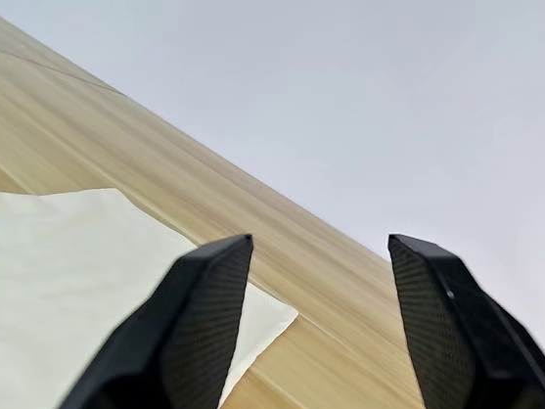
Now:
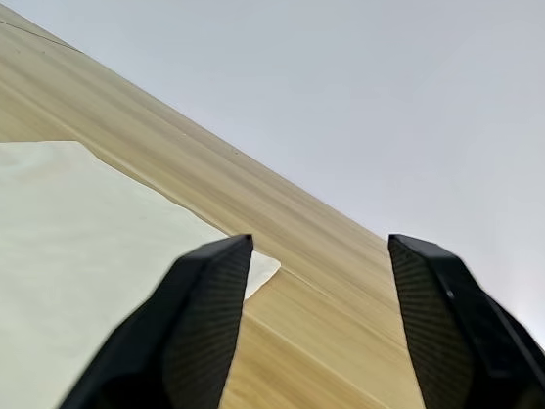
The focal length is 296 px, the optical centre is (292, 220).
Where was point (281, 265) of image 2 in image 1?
[299, 313]
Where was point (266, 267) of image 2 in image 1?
[282, 316]
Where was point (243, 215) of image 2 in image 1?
[263, 256]
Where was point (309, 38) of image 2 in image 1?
[334, 80]
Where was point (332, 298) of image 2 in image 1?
[351, 351]
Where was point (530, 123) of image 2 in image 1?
out of view
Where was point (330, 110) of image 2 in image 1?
[354, 147]
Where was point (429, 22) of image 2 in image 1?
[455, 61]
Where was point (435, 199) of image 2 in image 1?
[467, 238]
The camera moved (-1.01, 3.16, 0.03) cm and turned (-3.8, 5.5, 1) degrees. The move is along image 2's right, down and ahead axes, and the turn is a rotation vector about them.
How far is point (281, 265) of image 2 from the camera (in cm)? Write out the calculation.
Same point in image 1: (299, 313)
Lens distortion: small
With the camera's turn undone = (299, 313) rotated by (3.8, -5.5, -1) degrees = (272, 292)
Parallax in y = 292 - 265 = 27 px
Pixels from centre = 292 - 220 = 72 px
Depth = (focal length * move down - pixels from centre * move ahead) / parallax = (296 * 3.16 - 72 * 0.03) / 27 = (935.36 - 2.16) / 27 = 933.2 / 27 = 34.6 cm
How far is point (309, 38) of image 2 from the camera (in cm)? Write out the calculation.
Same point in image 1: (334, 80)
Lens distortion: small
With the camera's turn undone = (334, 80) rotated by (3.8, -5.5, -1) degrees = (304, 56)
Parallax in y = 56 - 38 = 18 px
Pixels from centre = 56 - 220 = -164 px
Depth = (focal length * move down - pixels from centre * move ahead) / parallax = (296 * 3.16 - (-164) * 0.03) / 18 = (935.36 - (-4.92)) / 18 = 940.28 / 18 = 52.2 cm
